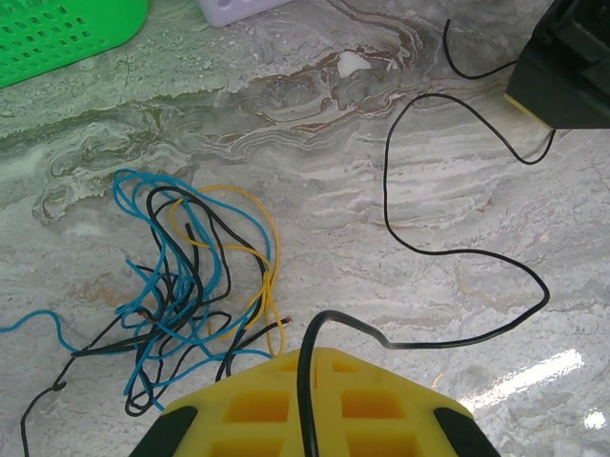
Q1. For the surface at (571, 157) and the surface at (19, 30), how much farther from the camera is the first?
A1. 3.7 cm.

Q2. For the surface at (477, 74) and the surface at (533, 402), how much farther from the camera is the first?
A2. 3.6 cm.

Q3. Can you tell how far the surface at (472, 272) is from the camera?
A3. 22.3 cm.

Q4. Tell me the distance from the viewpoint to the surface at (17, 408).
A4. 21.4 cm.

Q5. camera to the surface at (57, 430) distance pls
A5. 21.1 cm.

